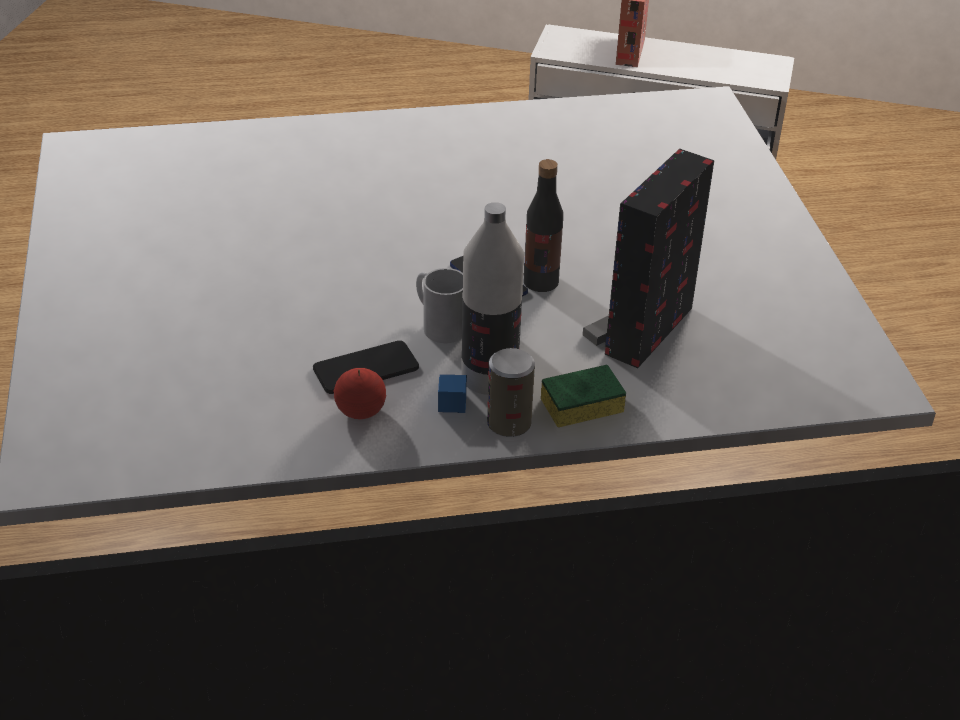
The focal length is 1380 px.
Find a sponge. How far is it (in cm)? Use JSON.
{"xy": [583, 395], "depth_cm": 204.4}
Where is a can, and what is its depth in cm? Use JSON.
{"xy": [510, 392], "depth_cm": 196.8}
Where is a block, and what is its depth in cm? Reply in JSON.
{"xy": [452, 393], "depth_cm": 204.2}
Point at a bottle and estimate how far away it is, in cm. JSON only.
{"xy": [490, 296], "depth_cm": 198.0}
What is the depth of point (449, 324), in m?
2.170
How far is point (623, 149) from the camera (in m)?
2.657
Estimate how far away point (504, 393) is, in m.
1.971
